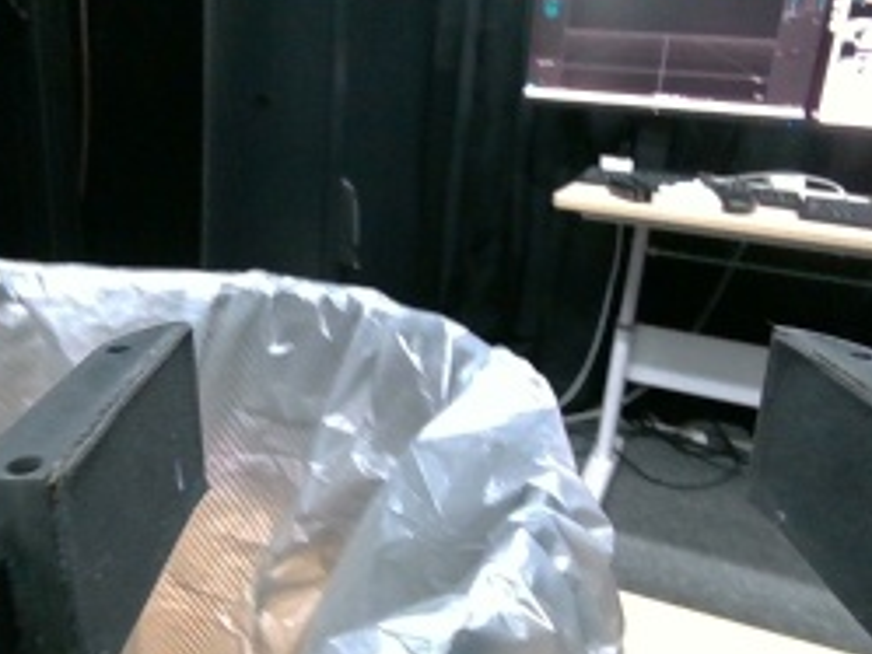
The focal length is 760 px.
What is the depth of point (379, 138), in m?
1.764
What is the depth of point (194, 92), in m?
1.392
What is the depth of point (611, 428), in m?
1.842
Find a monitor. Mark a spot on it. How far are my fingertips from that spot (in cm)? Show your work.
Where the fingertips would meet: at (468, 358), depth ≈ 11.2 cm
Monitor: at (681, 22), depth ≈ 160.0 cm
Ahead = object depth - fingertip depth = 160.0 - 11.2 = 148.8 cm
Right of the fingertips ≈ 56.7 cm
Down from the fingertips ≈ -62.3 cm
Distance = sqrt(ahead^2 + right^2 + down^2) = sqrt(148.8^2 + 56.7^2 + (-62.3)^2) = 171.0 cm
